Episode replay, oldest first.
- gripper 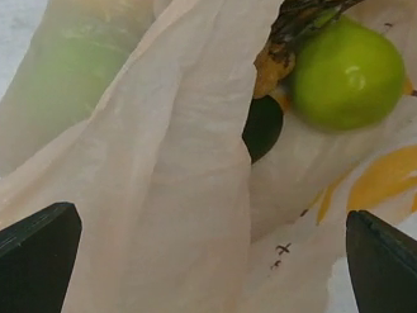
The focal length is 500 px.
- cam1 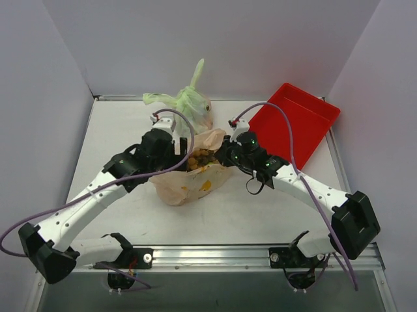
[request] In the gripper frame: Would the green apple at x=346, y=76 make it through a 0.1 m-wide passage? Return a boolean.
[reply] true
